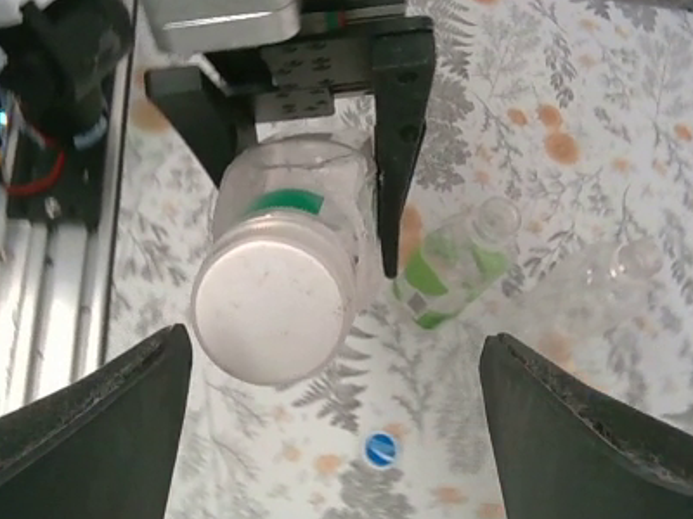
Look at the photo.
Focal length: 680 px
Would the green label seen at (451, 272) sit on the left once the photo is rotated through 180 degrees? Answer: yes
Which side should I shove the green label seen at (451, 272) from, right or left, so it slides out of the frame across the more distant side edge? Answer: right
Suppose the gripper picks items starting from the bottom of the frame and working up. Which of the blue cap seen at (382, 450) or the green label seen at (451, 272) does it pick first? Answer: the blue cap
